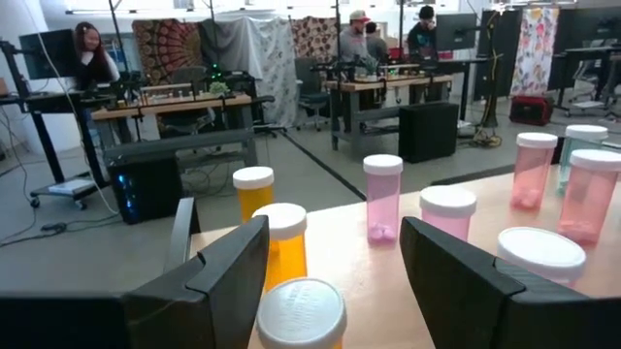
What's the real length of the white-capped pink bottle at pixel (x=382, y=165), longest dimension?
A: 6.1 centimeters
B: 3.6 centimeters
A
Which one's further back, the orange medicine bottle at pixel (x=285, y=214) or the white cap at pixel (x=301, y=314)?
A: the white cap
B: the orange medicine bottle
B
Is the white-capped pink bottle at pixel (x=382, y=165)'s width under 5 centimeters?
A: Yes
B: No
A
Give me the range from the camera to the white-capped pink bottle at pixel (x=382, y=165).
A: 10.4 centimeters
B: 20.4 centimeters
B
